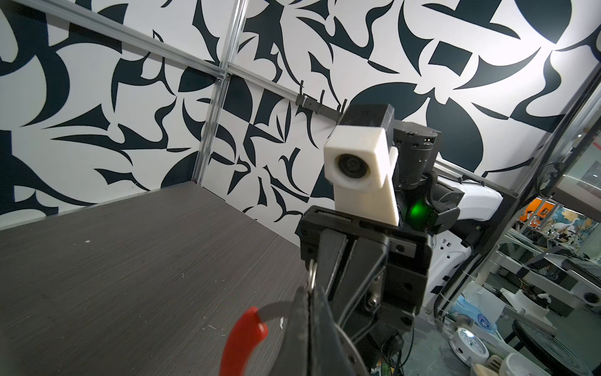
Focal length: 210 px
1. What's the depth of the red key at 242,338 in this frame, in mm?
115
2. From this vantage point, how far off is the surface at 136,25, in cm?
49.8
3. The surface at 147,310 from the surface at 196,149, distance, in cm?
59.1
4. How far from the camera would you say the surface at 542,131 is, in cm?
57.0
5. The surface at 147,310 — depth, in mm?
391
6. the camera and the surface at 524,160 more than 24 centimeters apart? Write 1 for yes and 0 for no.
1
